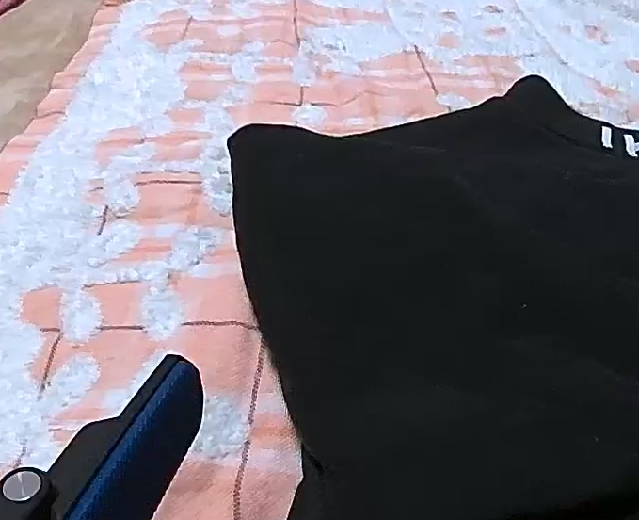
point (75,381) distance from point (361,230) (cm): 11.4
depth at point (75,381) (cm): 18.5
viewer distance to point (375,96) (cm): 30.7
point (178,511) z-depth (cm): 15.5
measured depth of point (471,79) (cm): 32.4
